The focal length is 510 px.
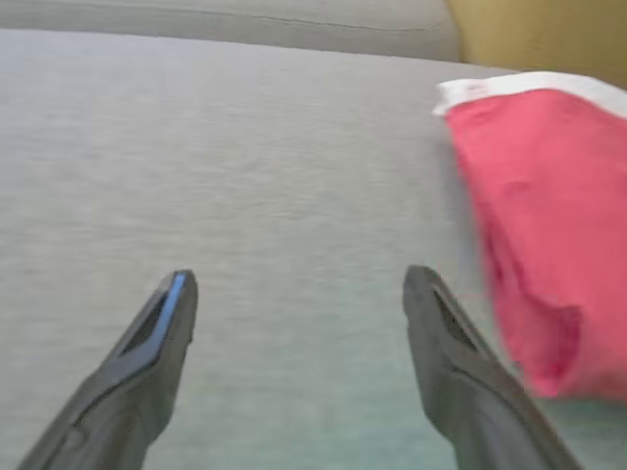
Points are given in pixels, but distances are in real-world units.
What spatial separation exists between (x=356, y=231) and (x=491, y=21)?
1.345 ft

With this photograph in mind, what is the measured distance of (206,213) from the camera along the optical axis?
0.202m

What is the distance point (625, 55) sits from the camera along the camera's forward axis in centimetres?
46.8

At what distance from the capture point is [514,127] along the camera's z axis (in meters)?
0.210

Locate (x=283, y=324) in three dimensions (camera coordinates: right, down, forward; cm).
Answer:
(-1.0, 3.0, 16.9)

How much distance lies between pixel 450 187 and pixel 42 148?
18.2 cm

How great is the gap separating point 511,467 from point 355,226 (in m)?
0.147

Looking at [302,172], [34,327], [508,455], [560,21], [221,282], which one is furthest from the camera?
[560,21]

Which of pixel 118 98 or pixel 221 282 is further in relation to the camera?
pixel 118 98

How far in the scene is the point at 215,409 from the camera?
14.6 cm

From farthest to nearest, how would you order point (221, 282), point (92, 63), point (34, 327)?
point (92, 63), point (221, 282), point (34, 327)

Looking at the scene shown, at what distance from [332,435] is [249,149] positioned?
13.8cm

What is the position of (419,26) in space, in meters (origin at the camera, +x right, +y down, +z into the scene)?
(0.105, -0.207, 0.517)

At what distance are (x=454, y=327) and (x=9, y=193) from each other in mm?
178

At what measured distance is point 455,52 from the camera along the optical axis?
21.23 inches

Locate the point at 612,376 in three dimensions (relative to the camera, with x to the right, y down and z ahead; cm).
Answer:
(8.4, 4.0, 14.5)

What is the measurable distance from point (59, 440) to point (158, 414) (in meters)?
0.019

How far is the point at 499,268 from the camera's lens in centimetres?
18.6

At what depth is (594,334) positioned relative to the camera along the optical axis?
0.144m

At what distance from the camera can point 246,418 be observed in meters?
0.145

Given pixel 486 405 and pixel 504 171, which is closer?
pixel 486 405

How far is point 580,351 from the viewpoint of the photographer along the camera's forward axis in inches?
5.69

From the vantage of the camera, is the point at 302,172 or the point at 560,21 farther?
the point at 560,21
